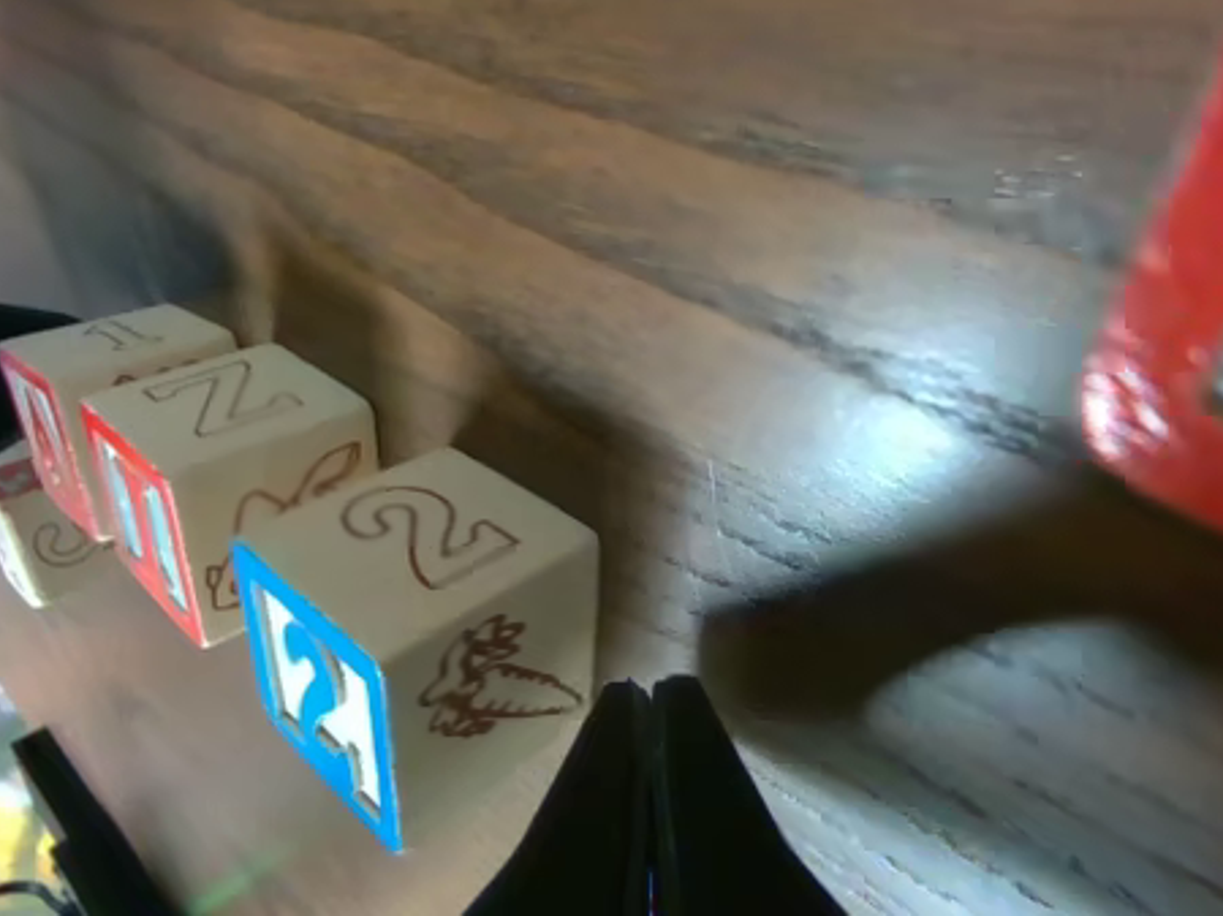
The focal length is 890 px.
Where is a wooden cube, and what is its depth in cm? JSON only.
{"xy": [419, 585], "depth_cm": 9.2}
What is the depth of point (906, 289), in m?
0.07
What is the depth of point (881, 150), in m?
0.07
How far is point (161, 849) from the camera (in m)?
0.40
